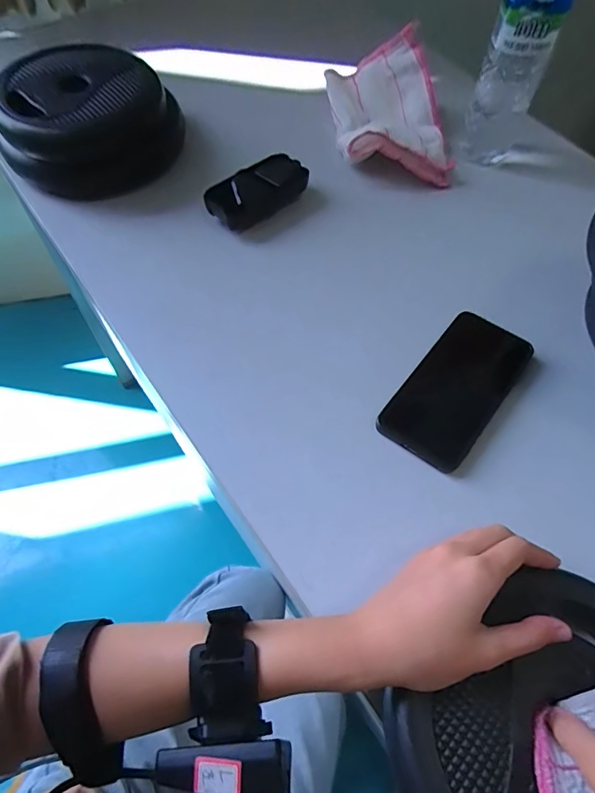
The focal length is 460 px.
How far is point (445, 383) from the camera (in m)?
0.378
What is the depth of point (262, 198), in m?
0.462
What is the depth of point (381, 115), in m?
0.484
